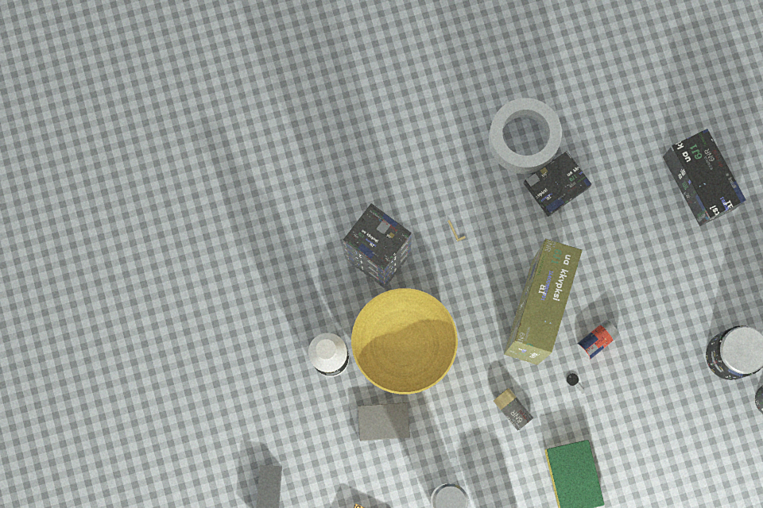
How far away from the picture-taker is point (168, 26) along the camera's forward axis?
7.732 feet

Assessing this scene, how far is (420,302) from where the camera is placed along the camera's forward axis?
2249mm

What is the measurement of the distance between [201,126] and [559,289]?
0.666m

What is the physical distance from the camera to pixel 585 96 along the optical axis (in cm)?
233.0

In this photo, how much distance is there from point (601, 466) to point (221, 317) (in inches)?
25.44

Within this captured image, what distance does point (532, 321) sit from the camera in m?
2.056

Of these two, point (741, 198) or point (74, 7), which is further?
point (74, 7)

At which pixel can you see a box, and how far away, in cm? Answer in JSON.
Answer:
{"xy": [383, 421], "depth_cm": 222.8}

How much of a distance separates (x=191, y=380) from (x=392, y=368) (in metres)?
0.319

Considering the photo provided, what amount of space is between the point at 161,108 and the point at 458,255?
544 mm

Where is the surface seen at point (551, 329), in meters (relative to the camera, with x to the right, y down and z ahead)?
(0.245, 0.108, 2.054)

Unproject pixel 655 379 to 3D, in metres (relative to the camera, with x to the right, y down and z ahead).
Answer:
(0.434, 0.200, 2.254)

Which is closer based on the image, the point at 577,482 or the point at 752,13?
the point at 577,482

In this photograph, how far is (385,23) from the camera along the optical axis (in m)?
2.354

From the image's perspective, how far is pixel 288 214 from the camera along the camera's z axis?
2304 mm

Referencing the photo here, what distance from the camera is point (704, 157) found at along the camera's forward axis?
87.83 inches

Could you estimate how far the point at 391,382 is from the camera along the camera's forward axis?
2234 millimetres

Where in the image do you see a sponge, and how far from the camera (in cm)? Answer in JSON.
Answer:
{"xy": [574, 475], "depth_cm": 219.3}
